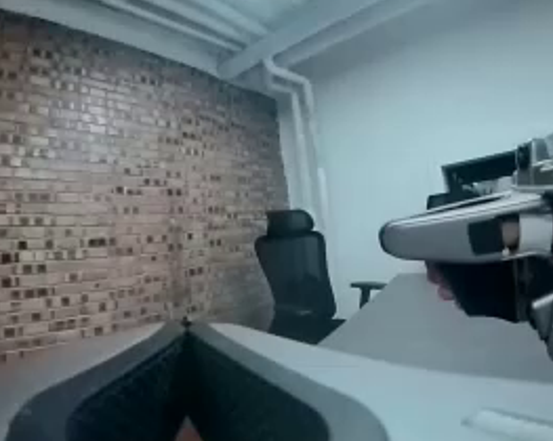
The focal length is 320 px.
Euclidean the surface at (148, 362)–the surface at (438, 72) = 9 feet
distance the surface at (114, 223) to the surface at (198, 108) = 4 feet
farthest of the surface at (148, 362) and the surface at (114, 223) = The surface at (114, 223)
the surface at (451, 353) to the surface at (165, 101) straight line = 7 feet
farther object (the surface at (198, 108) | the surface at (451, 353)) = The surface at (198, 108)
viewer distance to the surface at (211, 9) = 6 feet
